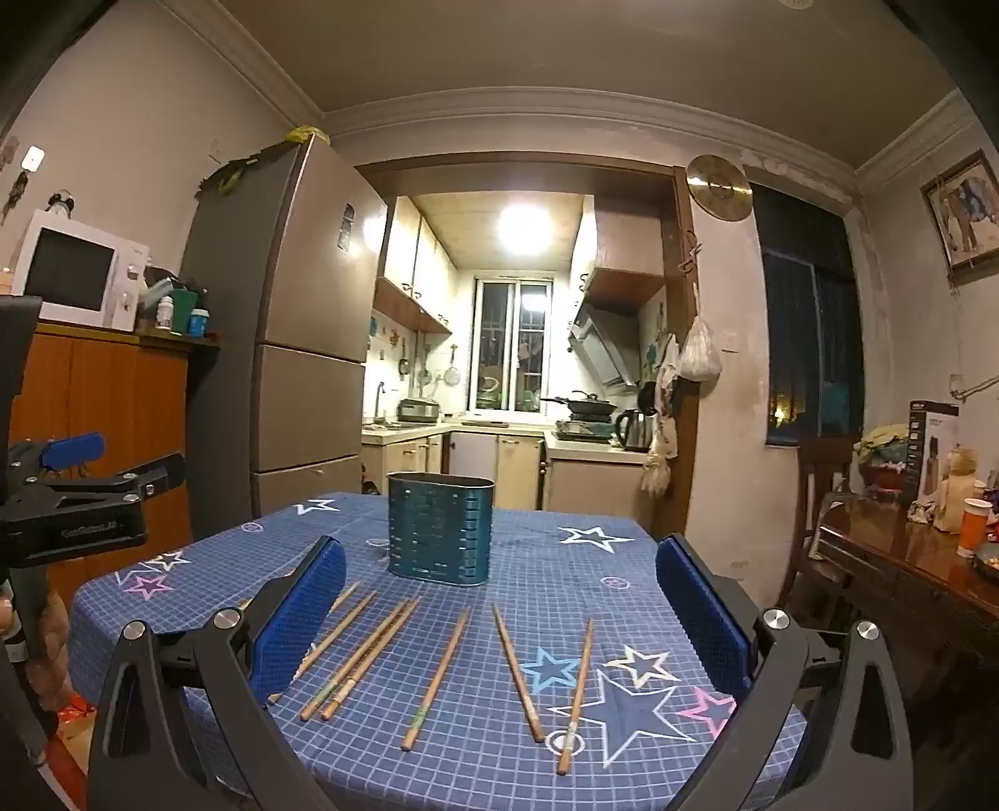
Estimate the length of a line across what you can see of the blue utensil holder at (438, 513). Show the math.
Real span ≈ 14.2 cm
Edge pixels: (389, 525), (491, 532)
Span in pixels = √((491 − 389)² + (532 − 525)²) = 102 px
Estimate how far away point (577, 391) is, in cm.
293.3
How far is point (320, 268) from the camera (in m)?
1.059
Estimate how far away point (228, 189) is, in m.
0.935
